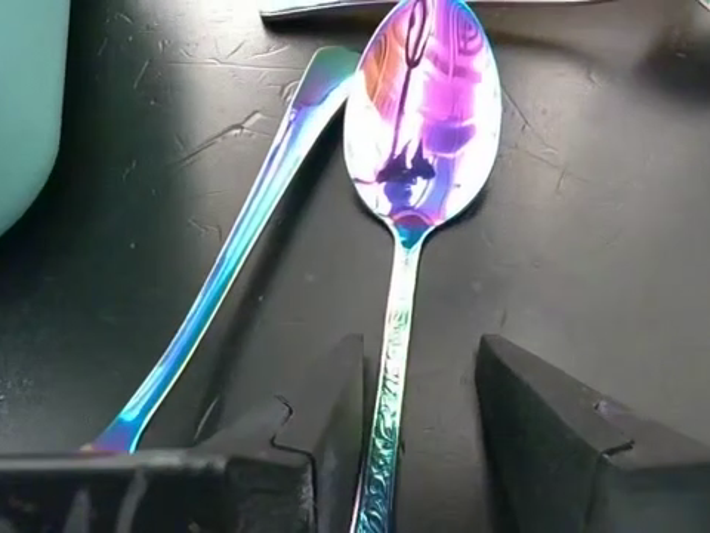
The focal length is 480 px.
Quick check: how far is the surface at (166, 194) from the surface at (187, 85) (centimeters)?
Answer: roughly 4.2 cm
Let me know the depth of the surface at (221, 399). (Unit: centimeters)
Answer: Maybe 10.6 cm.
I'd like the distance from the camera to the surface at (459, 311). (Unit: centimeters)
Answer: Its depth is about 10.9 cm.
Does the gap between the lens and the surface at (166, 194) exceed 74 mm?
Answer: yes
